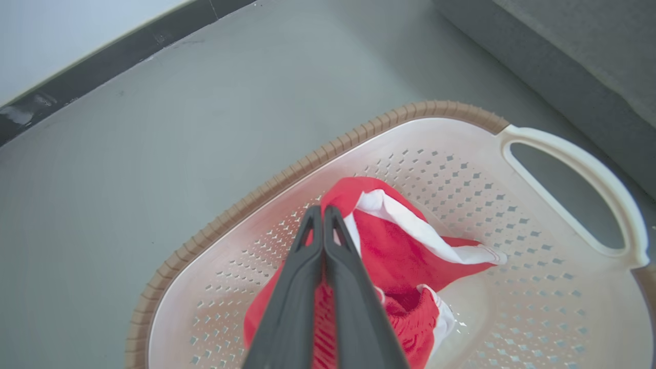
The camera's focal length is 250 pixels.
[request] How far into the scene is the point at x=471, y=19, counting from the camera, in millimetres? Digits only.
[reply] 314
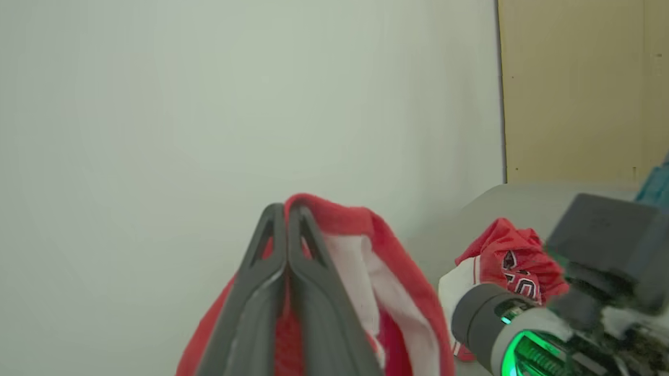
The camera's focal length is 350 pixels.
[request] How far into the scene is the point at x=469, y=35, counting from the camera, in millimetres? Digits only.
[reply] 1503
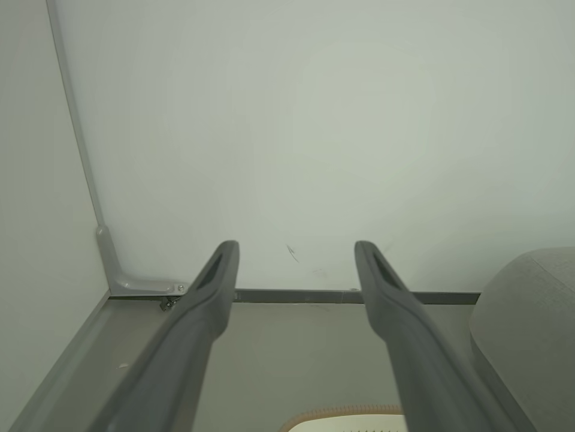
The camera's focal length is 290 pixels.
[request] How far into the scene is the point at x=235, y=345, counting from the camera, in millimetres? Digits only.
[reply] 733
